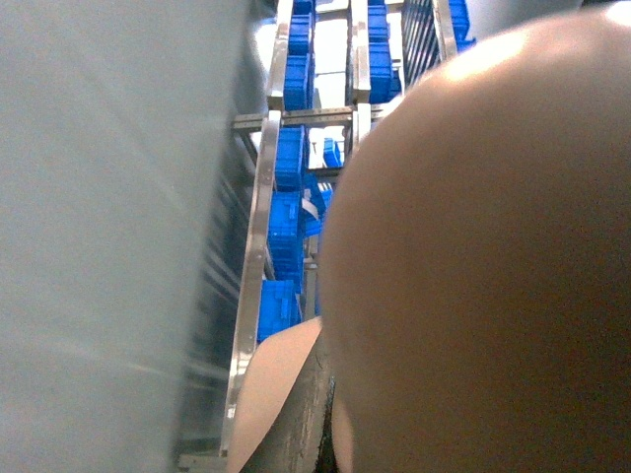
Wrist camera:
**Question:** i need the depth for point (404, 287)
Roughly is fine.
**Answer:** Close to 0.06 metres.

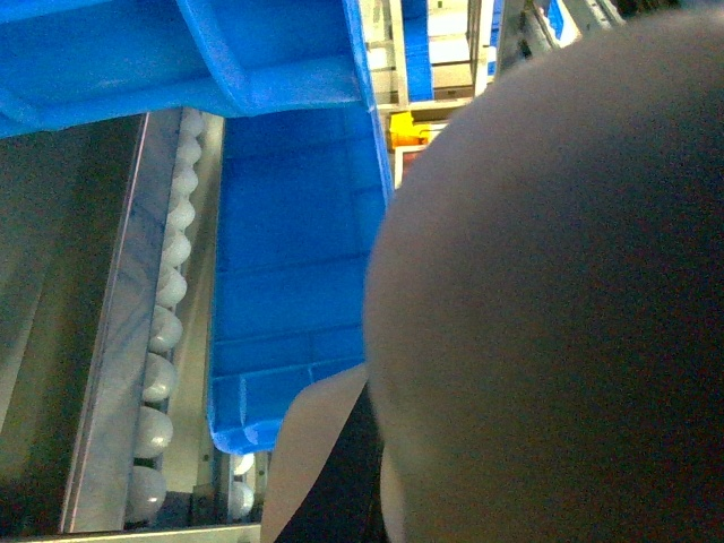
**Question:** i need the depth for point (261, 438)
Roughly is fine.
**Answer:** Close to 0.31 metres.

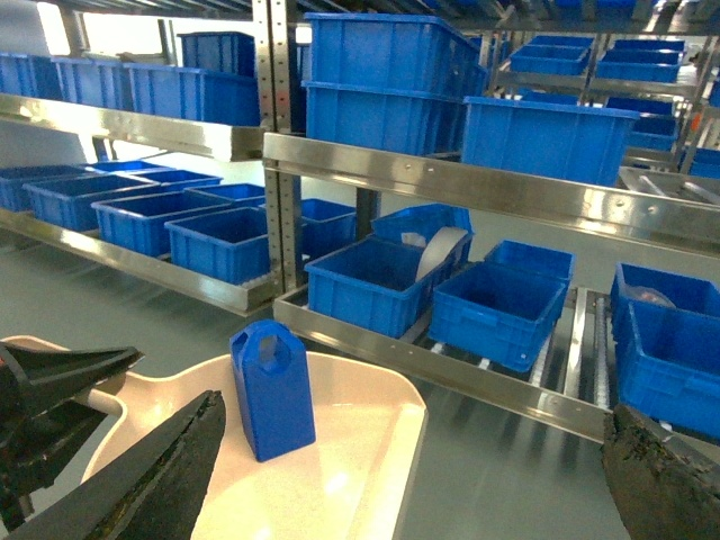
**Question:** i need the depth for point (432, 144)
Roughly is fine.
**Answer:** Close to 1.16 metres.

